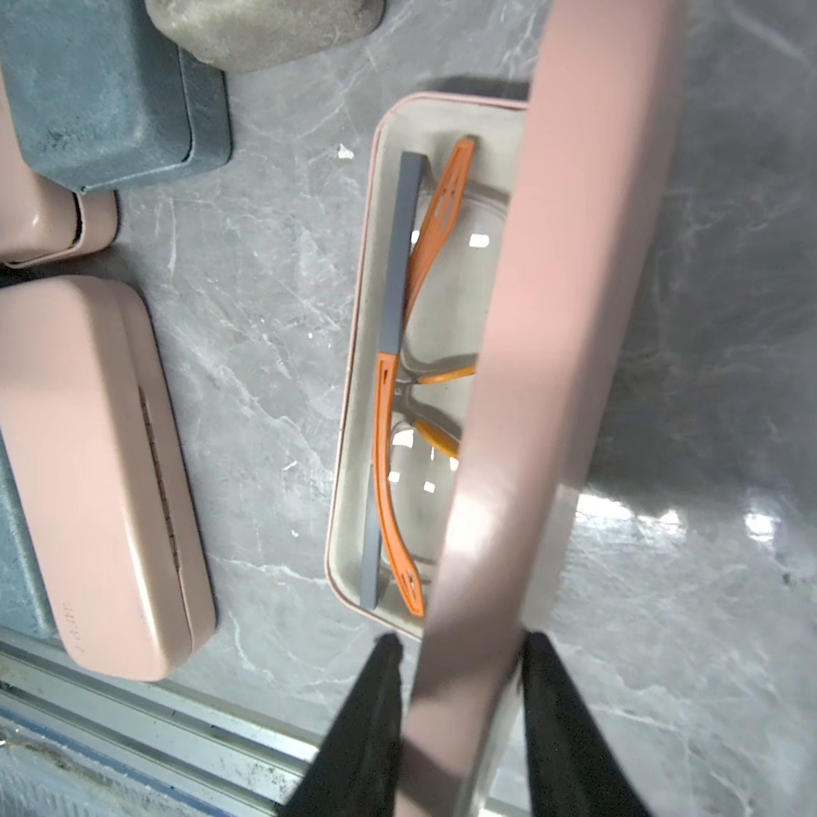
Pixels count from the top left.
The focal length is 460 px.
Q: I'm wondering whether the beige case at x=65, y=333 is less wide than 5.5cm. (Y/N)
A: N
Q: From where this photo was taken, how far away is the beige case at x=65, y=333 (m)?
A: about 0.178m
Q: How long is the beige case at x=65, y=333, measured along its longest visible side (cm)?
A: about 16.2cm
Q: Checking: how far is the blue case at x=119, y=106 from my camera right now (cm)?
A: about 14.2cm
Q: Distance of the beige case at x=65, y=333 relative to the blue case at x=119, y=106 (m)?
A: about 0.085m
